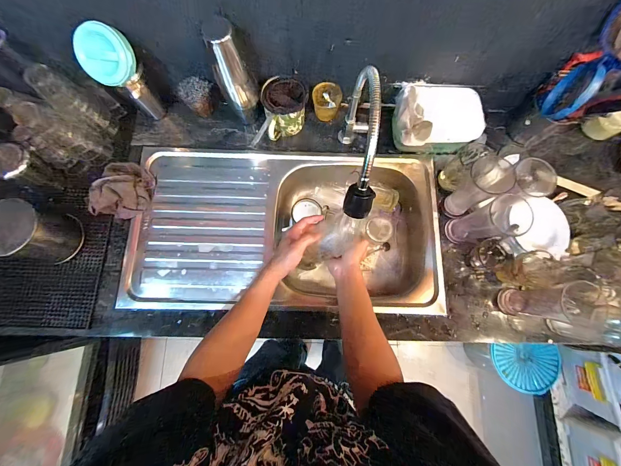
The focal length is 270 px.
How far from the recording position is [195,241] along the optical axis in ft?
2.139

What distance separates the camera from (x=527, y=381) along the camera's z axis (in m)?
1.165

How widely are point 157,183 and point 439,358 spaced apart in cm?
156.7

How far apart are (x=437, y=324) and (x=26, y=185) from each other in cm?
99.0

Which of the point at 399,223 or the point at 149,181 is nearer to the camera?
the point at 149,181

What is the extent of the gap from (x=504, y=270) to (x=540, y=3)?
574mm

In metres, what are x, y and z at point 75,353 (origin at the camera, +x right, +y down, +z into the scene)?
(-0.914, 0.466, 1.046)

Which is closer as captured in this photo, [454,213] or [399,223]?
[454,213]

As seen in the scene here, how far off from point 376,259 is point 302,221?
304 millimetres

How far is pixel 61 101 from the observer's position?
0.538m

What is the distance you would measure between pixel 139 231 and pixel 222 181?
22.9cm

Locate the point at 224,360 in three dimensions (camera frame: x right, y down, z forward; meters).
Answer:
(-0.139, 0.205, 0.433)

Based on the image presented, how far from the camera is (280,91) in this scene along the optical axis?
0.656 meters

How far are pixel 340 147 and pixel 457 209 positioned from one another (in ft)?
1.074

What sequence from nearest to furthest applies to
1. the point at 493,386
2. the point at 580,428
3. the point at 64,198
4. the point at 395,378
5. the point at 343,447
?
the point at 343,447 → the point at 395,378 → the point at 64,198 → the point at 580,428 → the point at 493,386

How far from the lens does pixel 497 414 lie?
139.8 cm

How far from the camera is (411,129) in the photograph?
0.591 meters

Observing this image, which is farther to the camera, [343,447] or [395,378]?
[395,378]

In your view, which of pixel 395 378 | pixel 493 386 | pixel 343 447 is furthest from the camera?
pixel 493 386

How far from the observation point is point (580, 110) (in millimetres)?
545

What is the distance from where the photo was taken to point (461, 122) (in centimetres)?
64.7

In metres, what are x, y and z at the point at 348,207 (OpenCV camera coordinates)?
(0.065, -0.044, 0.457)

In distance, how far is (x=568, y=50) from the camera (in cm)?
58.7
